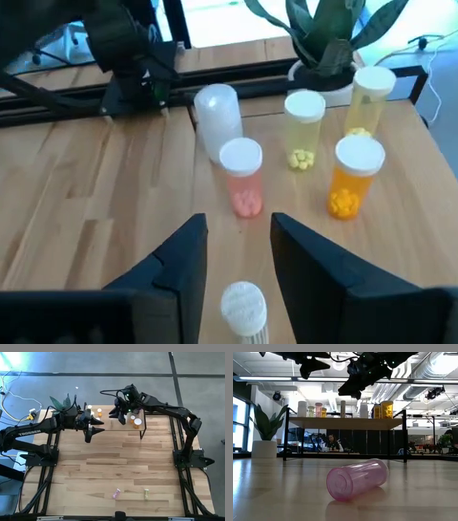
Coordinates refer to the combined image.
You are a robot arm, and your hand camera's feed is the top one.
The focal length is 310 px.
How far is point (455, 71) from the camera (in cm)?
175.9
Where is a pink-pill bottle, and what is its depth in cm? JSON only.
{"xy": [241, 177], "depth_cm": 18.7}
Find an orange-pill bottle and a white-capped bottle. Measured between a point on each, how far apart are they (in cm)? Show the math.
Orange-pill bottle: pixel (353, 177), depth ≈ 17.7 cm
White-capped bottle: pixel (243, 308), depth ≈ 12.8 cm
Difference in the image plane ≈ 8.6 cm
Depth difference = 17.7 − 12.8 = 4.9 cm
Distance = √(difference in the image plane² + depth difference²) = √(8.6² + 4.9²) = 9.9 cm
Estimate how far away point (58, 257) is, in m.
0.405
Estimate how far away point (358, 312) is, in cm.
5.4
